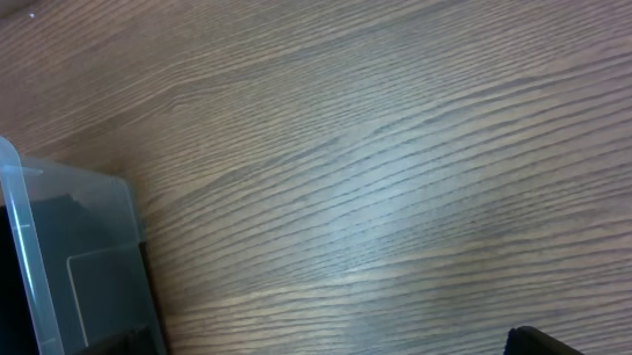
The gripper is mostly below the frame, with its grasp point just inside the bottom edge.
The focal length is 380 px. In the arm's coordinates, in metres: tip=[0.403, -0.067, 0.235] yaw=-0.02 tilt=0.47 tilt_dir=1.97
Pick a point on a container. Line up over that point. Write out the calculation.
Container: at (73, 219)
Where the gripper would land: (387, 246)
Gap right in the picture ~ -0.248 m
Gap up in the picture ~ 0.024 m
Picture right, in the arm's axes = (cos(yaw), sin(yaw)) = (cos(-0.02), sin(-0.02)) = (1.000, -0.020)
Picture up, in the arm's axes = (-sin(yaw), cos(yaw)) = (0.020, 1.000)
Move = gap right * picture right + gap up * picture up = -0.248 * (1.000, -0.020) + 0.024 * (0.020, 1.000) = (-0.248, 0.029) m
Goal = tip + move = (0.403, -0.067) + (-0.248, 0.029) = (0.155, -0.038) m
Length of the move = sqrt((-0.248)**2 + 0.029**2) = 0.250 m
Already lined up (within 0.02 m)? 0.250 >= 0.02, so no
